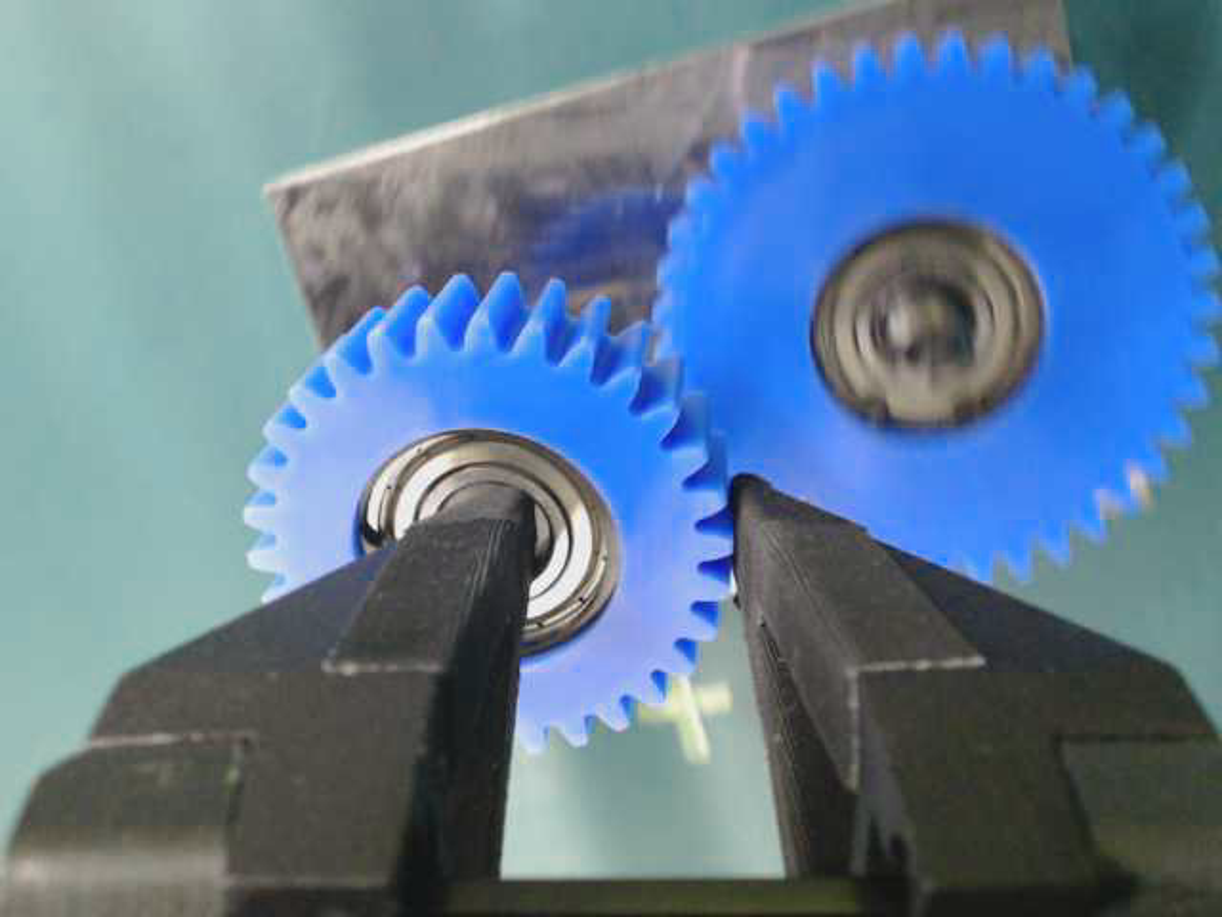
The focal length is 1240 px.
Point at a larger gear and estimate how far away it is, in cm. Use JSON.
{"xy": [936, 304], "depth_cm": 18.2}
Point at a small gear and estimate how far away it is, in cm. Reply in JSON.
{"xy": [451, 392], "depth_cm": 16.6}
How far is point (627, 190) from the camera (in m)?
0.23
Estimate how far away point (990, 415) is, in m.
0.19
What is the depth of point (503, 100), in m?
0.25
